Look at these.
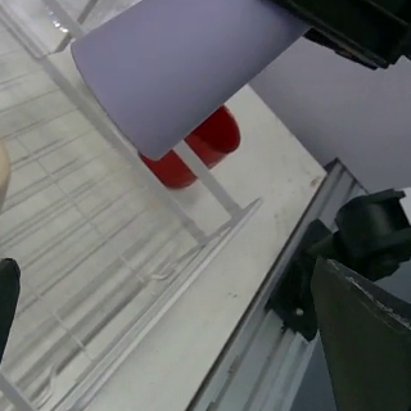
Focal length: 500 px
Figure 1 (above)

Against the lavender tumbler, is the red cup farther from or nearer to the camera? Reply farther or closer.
farther
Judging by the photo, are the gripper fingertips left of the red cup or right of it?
left
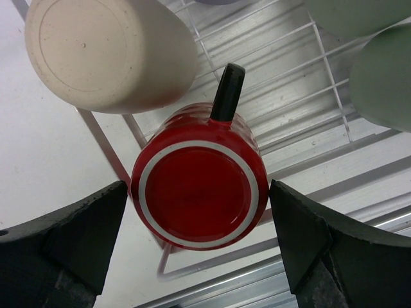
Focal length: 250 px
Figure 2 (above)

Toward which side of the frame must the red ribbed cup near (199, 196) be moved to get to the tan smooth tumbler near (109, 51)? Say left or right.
left
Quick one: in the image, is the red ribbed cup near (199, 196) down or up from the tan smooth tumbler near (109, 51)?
down
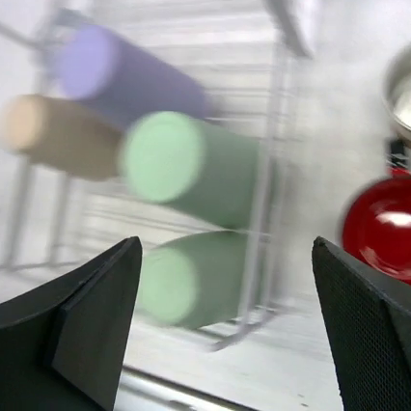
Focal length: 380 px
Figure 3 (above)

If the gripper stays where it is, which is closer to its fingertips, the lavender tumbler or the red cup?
lavender tumbler
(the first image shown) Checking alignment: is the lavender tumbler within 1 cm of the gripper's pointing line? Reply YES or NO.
NO
